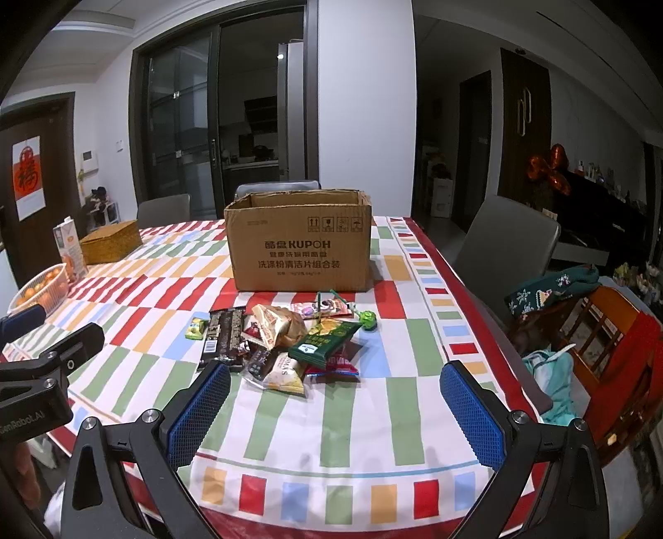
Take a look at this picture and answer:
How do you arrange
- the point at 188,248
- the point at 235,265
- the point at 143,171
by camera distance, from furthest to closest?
the point at 143,171 > the point at 188,248 > the point at 235,265

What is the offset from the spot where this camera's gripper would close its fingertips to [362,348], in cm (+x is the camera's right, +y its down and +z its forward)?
(3.5, 4.5, 19.4)

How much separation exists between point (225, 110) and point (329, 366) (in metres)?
4.063

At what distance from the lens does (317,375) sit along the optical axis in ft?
0.868

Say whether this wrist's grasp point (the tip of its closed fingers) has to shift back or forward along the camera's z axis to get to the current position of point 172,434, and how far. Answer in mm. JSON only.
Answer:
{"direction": "back", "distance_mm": 73}

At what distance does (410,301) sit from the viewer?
41.0 cm

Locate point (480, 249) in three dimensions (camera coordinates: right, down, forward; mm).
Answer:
(513, -127, 797)

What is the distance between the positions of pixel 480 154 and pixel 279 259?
10.075 ft

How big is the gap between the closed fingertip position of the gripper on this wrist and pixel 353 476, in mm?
138

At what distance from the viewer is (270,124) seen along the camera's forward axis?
310.1cm

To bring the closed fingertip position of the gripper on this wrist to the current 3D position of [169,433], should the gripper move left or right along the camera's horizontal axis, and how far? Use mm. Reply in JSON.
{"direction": "left", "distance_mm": 51}

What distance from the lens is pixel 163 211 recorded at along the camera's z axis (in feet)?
2.991

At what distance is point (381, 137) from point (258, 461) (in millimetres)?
1591

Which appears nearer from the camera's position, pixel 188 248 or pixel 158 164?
pixel 188 248

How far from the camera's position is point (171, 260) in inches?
22.56

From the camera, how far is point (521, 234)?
630mm

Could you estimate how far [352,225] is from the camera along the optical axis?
37.1cm

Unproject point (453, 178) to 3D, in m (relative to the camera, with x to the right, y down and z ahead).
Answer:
(1.699, -1.552, 3.178)

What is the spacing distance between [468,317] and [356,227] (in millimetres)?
228

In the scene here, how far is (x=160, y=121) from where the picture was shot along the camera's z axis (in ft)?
4.411

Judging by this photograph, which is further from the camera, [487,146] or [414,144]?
[487,146]

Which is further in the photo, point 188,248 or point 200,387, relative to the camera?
point 188,248

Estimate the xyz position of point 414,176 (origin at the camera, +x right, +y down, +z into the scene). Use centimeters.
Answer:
(49.4, -68.2, 144.8)

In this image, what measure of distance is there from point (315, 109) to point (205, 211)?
3.711 ft

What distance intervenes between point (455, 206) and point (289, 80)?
9.257 ft

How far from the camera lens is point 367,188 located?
1.507 metres

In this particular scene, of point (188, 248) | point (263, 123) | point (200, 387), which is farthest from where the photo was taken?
point (263, 123)
